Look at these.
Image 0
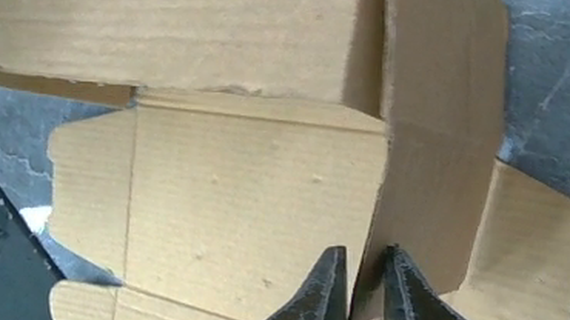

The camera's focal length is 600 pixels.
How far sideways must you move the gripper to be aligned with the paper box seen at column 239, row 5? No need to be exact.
The left/right displacement of the paper box seen at column 239, row 5 relative to the tool tip is 3 centimeters left.
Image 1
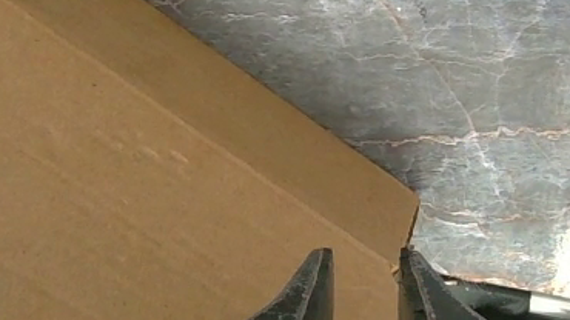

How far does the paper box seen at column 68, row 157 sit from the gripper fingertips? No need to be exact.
The paper box seen at column 68, row 157 is located 10 centimeters from the end effector's fingertips.
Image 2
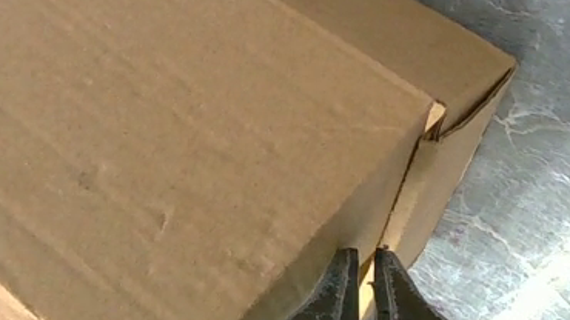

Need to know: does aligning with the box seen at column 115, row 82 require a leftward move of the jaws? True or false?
True.
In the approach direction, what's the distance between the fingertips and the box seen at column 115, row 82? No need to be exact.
Along the gripper's pointing direction, the box seen at column 115, row 82 lies ahead of the fingertips by 3 centimeters.
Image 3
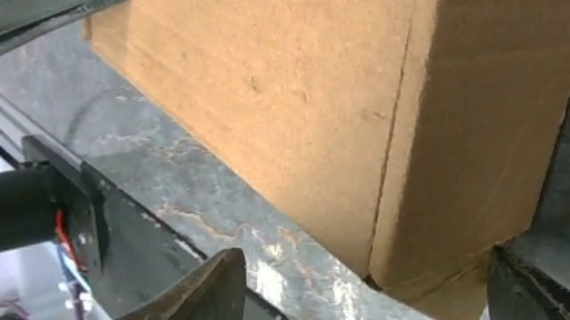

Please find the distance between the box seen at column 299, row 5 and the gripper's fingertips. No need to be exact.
The distance from the fingertips to the box seen at column 299, row 5 is 6 centimeters.
